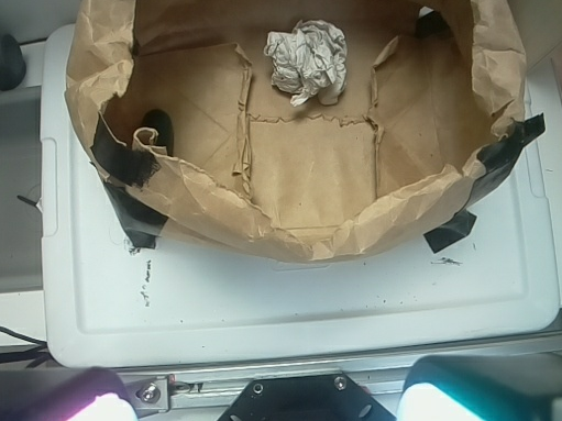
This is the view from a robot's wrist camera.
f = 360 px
the white paper, width
A. 5.6 centimetres B. 3.0 centimetres C. 1.6 centimetres D. 0.9 centimetres
Answer:
A.
Distance, the white plastic lid at pixel (285, 295) to the brown paper bag at pixel (306, 229)?
A. 5.4 centimetres B. 7.9 centimetres
Answer:
A.
So how far away from us is the white plastic lid in this picture?
A. 93.2 centimetres B. 28.6 centimetres C. 51.6 centimetres
Answer:
B.
